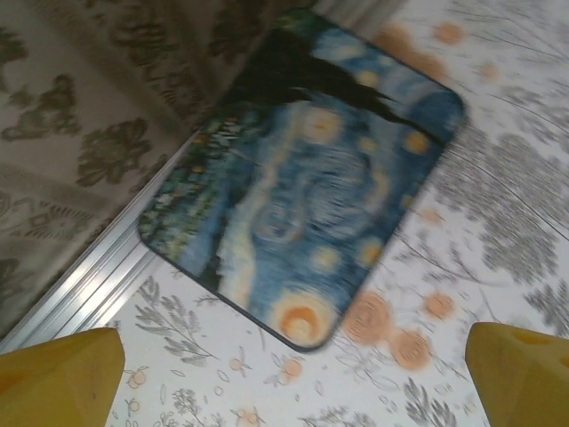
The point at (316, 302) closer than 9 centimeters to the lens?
nope
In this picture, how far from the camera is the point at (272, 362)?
Around 26.0 centimeters.
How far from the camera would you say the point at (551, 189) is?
Roughly 26.8 centimeters from the viewpoint.
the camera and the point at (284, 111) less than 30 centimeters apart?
yep
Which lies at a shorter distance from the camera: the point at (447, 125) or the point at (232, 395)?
The point at (447, 125) is closer.
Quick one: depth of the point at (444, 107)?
The point at (444, 107) sits about 20.0 centimeters away.
